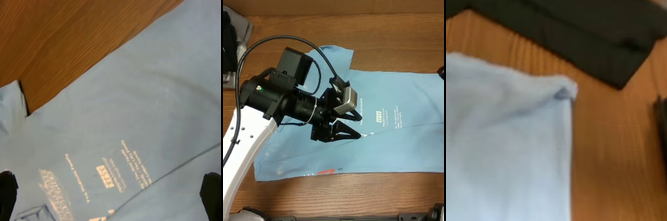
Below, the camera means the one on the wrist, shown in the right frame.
<question>Compare the depth of point 485,51 and point 560,139; which is closer to the camera?</question>
<answer>Point 560,139.</answer>
<question>Is point 562,91 at a shallower depth than point 565,44? Return a boolean.</question>
<answer>True</answer>
<question>Report the depth value at point 525,48. I need it in cm. Roughly is fine. Say it as you would aloud.</question>
<answer>Sixty-one centimetres.</answer>
<question>Work out how far point 490,46 is from the camera's viewpoint. I need it in cm. Roughly is fine. Say it as you would aloud.</question>
<answer>Sixty centimetres.</answer>
<question>distance from camera to point 467,4 (cm)? Roughly is fine. Say it as you would aloud.</question>
<answer>Sixty-four centimetres.</answer>
